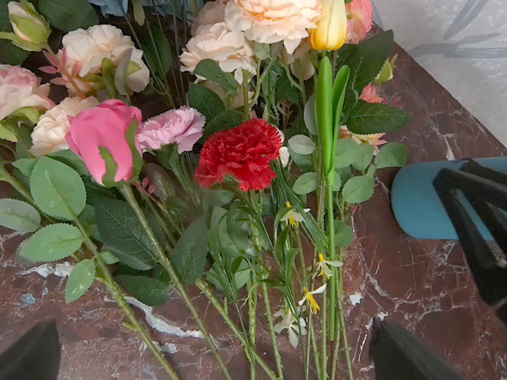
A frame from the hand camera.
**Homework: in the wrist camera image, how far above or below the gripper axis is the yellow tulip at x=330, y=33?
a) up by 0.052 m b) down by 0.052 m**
a) up by 0.052 m

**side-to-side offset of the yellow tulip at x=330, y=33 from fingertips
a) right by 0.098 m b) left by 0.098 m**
a) right by 0.098 m

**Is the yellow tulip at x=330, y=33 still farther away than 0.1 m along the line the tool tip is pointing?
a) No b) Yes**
b) Yes

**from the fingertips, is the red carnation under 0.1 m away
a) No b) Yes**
a) No

